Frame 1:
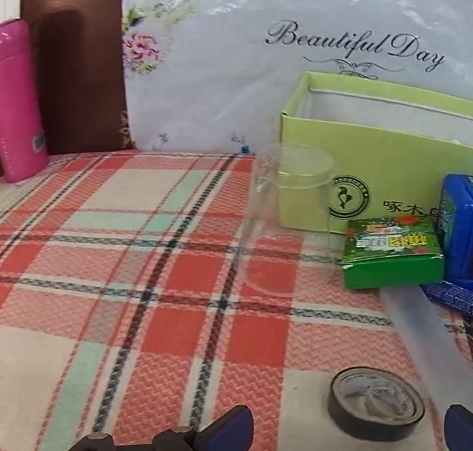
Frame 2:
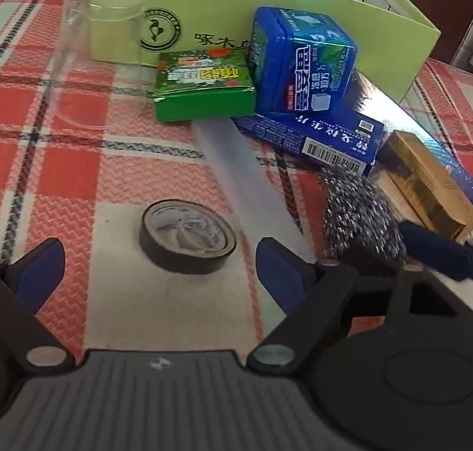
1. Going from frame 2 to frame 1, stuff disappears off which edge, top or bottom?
Bottom
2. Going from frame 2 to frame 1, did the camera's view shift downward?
No
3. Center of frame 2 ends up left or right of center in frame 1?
Right
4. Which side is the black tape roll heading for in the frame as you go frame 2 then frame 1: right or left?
Right
